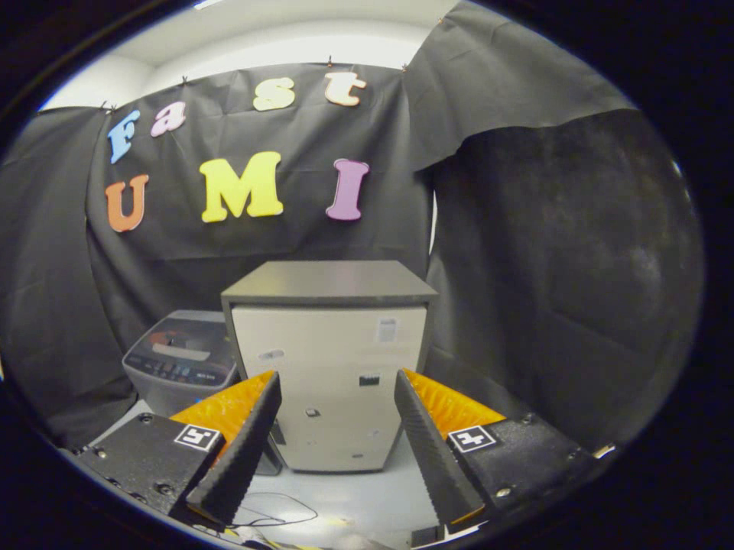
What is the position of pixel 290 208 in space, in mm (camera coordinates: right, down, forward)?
(-304, -313, 933)

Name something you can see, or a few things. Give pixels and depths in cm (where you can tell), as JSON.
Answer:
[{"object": "thin dark cable", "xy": [275, 512]}, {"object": "pale floor", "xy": [367, 496]}, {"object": "small grey top-loading washing machine", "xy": [181, 360], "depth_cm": 47.0}]

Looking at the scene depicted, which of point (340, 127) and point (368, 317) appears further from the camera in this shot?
point (340, 127)

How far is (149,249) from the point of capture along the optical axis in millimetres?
810

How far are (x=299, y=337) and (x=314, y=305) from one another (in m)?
0.074

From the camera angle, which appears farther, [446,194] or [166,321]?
[446,194]

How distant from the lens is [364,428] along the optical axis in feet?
1.651

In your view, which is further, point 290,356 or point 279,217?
point 279,217

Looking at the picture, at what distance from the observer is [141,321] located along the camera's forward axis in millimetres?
873

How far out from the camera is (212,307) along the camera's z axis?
38.10 inches

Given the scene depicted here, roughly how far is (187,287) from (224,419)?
1.126m

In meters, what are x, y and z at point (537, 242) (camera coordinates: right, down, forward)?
(0.402, -0.086, 0.467)

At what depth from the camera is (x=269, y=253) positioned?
965 millimetres

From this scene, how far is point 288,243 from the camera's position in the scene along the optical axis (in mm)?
973

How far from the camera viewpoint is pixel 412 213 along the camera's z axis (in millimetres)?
969

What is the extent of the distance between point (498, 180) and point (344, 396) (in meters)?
0.722

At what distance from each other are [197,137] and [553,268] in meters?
1.397

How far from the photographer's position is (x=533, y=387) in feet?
1.502
